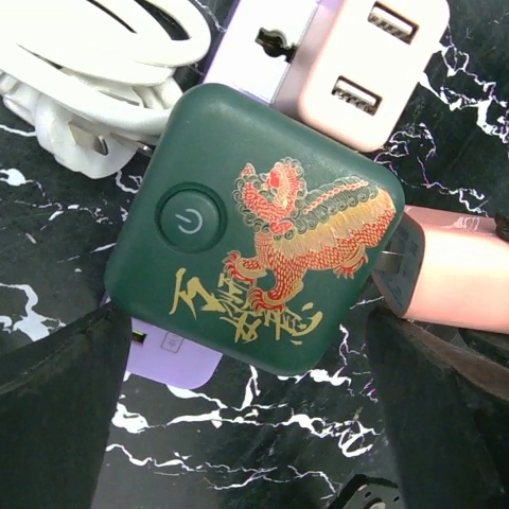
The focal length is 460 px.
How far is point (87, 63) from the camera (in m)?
0.122
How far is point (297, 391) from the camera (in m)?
0.271
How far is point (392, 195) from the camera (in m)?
0.100
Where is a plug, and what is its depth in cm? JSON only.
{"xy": [269, 21], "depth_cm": 13.6}
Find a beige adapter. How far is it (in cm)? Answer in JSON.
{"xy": [369, 42], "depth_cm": 10.7}
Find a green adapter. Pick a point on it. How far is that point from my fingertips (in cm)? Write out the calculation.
Where the fingertips would meet: at (246, 313), depth ≈ 14.9 cm
Green adapter: at (266, 209), depth ≈ 9.9 cm
Forward = object depth - fingertip depth = 9.9 - 14.9 = -5.0 cm
Right of the fingertips ≈ 0.5 cm
Down from the fingertips ≈ -2.8 cm
Total distance = √(forward² + right² + down²) = √((-5.0)² + 0.5² + (-2.8)²) = 5.8 cm
